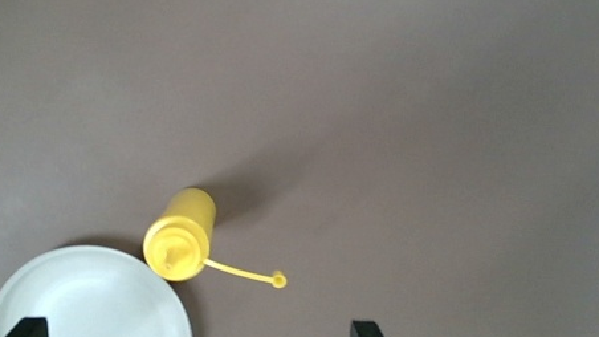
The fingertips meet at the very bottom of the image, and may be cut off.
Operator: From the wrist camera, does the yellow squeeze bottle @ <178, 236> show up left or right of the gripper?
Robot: left
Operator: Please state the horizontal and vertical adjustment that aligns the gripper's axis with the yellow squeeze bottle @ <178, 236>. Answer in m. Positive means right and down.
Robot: [-0.030, 0.028]
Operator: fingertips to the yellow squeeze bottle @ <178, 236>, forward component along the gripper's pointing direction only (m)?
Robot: 0.197
